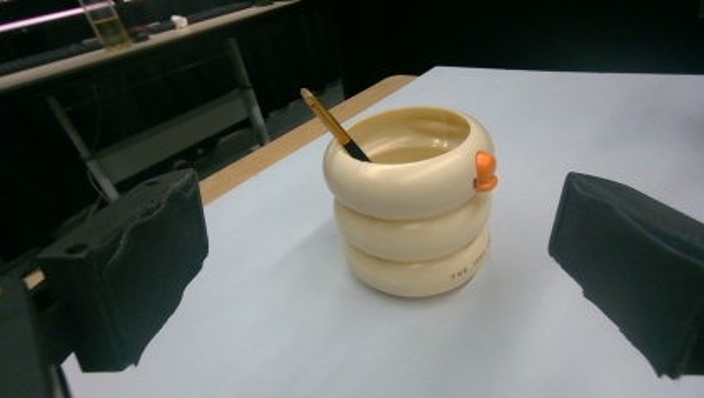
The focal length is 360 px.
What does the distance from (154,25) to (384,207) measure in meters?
1.486

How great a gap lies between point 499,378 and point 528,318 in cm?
4.4

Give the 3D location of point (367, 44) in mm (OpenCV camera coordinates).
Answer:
(56, -543, 1264)

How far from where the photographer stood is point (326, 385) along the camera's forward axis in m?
0.200

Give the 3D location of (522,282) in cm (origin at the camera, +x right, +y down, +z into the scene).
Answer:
(11.1, 5.4, 23.5)

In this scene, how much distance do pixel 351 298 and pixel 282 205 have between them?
0.478 ft

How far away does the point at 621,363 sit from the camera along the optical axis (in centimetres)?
18.3

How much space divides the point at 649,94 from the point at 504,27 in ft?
1.475

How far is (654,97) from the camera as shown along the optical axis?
16.34 inches

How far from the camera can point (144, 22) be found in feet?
4.963

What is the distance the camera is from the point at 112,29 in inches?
42.02

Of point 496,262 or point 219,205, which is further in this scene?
point 219,205

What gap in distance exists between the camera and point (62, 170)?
53.37 inches

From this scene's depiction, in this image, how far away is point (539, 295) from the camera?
225mm

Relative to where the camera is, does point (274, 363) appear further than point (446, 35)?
No

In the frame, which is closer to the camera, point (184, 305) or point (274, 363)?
point (274, 363)

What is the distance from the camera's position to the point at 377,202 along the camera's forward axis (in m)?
0.195
